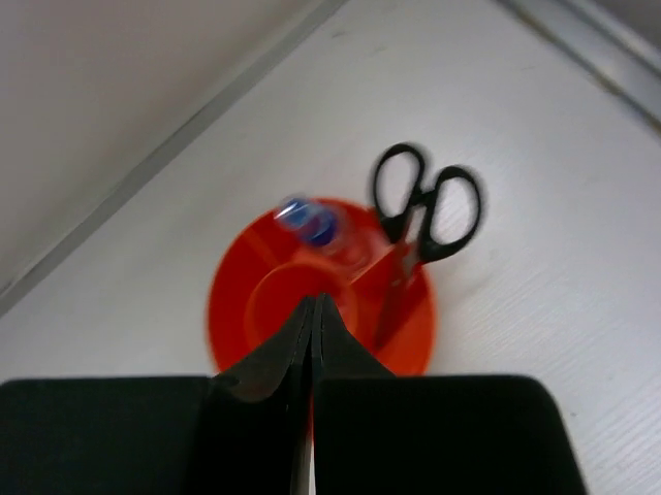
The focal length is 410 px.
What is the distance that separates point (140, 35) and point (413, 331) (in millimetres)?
310

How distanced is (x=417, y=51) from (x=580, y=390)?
0.994 feet

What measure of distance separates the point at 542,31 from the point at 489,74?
65 mm

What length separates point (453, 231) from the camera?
32.7 cm

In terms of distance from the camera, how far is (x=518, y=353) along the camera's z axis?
0.302 metres

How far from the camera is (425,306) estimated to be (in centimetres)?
24.4

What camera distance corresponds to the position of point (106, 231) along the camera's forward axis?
41.8cm

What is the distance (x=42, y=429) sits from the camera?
31mm

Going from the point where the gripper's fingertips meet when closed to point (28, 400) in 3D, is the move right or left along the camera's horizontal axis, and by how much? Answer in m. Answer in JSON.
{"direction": "left", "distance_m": 0.020}

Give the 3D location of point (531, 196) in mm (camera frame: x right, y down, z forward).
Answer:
(155, -42, 316)

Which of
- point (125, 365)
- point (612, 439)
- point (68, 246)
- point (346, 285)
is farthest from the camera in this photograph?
point (68, 246)

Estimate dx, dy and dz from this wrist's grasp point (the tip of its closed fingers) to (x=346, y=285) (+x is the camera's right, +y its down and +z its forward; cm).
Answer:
(1.3, 0.0, 8.1)

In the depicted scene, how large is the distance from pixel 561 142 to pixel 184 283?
0.346 metres

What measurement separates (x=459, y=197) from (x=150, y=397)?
1.063ft

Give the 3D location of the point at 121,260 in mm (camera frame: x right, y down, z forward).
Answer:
(-212, 10, 408)

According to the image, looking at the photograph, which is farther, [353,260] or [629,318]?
[629,318]

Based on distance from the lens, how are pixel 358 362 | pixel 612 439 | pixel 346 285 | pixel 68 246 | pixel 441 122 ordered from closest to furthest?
pixel 358 362 < pixel 346 285 < pixel 612 439 < pixel 441 122 < pixel 68 246

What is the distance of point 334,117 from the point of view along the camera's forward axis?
370 mm

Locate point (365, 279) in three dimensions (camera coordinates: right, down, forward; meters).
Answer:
(0.019, 0.017, 0.235)

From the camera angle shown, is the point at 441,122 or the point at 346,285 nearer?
the point at 346,285

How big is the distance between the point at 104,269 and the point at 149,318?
0.075 metres

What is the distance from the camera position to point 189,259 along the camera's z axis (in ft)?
1.270

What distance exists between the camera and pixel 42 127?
1.091 ft

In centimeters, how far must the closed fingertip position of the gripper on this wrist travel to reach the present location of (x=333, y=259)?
8.9

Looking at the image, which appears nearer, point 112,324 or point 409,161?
point 409,161

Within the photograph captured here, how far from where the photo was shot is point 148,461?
0.030 meters

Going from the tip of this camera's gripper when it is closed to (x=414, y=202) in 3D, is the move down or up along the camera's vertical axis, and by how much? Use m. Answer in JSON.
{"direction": "up", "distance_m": 0.044}
